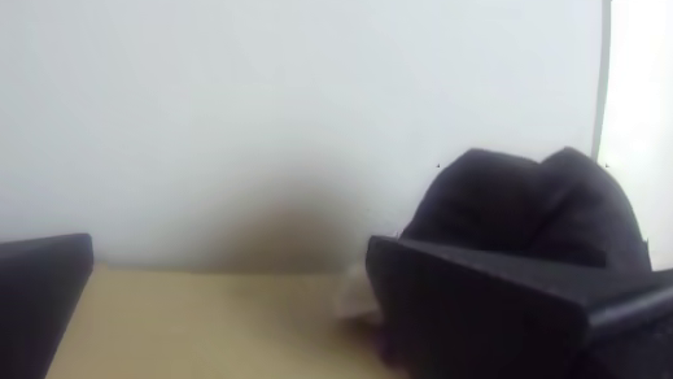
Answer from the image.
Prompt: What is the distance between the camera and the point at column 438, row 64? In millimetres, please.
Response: 629 millimetres.

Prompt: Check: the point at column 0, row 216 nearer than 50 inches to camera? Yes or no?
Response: Yes.

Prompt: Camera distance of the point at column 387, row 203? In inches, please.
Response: 28 inches.

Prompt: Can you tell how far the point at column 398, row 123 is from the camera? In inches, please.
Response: 26 inches.

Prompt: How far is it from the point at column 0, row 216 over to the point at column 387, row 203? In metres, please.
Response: 0.66 metres.

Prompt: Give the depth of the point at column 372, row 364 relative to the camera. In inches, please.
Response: 17 inches.

